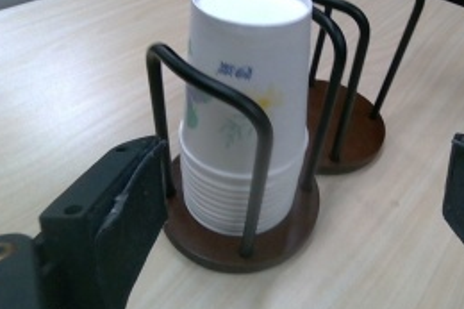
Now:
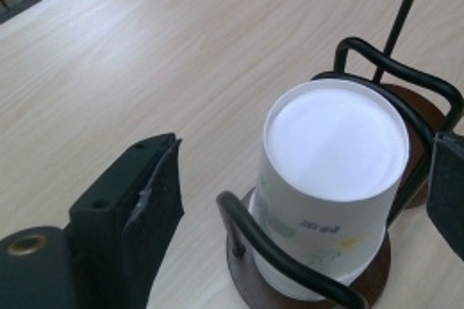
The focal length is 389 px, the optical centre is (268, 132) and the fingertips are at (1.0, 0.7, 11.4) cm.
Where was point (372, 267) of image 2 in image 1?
[299, 196]
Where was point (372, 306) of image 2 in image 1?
[299, 248]
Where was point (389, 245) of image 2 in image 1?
[318, 195]
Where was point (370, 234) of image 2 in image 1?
[287, 103]
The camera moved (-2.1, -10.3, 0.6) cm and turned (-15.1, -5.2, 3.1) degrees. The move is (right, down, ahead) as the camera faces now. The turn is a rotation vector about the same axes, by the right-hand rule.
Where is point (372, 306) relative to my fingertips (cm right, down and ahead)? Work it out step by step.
Match in image 1: (299, 248)
Lens distortion: small
Without the rotation = (299, 248) rotated by (15.1, 5.2, -3.1) degrees = (336, 140)
Disparity in y = 140 - 306 = -166 px
Pixels from centre = 140 - 132 = 8 px
Depth = (focal length * move down - pixels from centre * move ahead) / disparity = (389 * (-10.3) - 8 * 0.6) / (-166) = (-4006.7 - 4.8) / (-166) = -4011.5 / (-166) = 24.2 cm
Right of the camera = (x - centre x) * depth / focal length = (372 - 268) * 24.2 / 389 = 6.5 cm
Down from the camera = (y - centre y) * depth / focal length = (306 - 132) * 24.2 / 389 = 10.8 cm
From the fingertips = (right, down, depth) - fingertips = (6.5, 10.8, 24.2) - (1.0, 0.7, 11.4) = (5.5, 10.1, 12.8) cm
Is that point where the fingertips would close? no
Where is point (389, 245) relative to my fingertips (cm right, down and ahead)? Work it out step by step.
Match in image 1: (318, 195)
Lens distortion: small
Without the rotation = (318, 195) rotated by (15.1, 5.2, -3.1) degrees = (355, 88)
Disparity in y = 88 - 245 = -157 px
Pixels from centre = 88 - 132 = -44 px
Depth = (focal length * move down - pixels from centre * move ahead) / disparity = (389 * (-10.3) - (-44) * 0.6) / (-157) = (-4006.7 - (-26.4)) / (-157) = -3980.3 / (-157) = 25.4 cm
Right of the camera = (x - centre x) * depth / focal length = (389 - 268) * 25.4 / 389 = 7.9 cm
Down from the camera = (y - centre y) * depth / focal length = (245 - 132) * 25.4 / 389 = 7.4 cm
From the fingertips = (right, down, depth) - fingertips = (7.9, 7.4, 25.4) - (1.0, 0.7, 11.4) = (6.9, 6.7, 14.0) cm
Is that point where the fingertips would close? no
